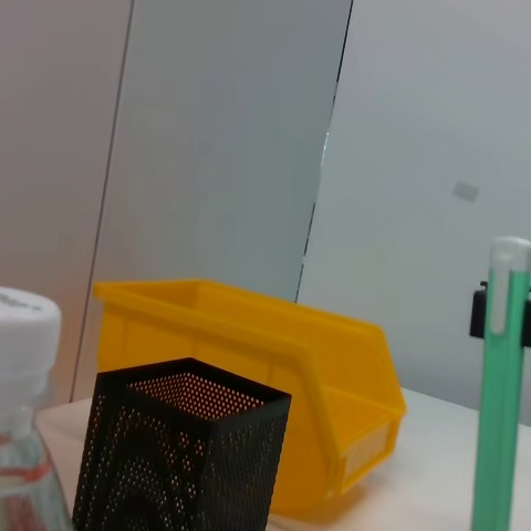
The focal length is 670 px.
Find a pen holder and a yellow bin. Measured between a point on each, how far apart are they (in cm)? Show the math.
Pen holder: at (184, 445), depth ≈ 29.9 cm
Yellow bin: at (190, 315), depth ≈ 47.3 cm
Gap in the image plane ≈ 5.1 cm
Depth gap = 47.3 - 29.9 = 17.4 cm
Straight-line distance = √(gap in the image plane² + depth gap²) = √(5.1² + 17.4²) = 18.1 cm
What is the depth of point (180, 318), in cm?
47.6
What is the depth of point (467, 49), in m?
0.90
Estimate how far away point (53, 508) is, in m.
0.15
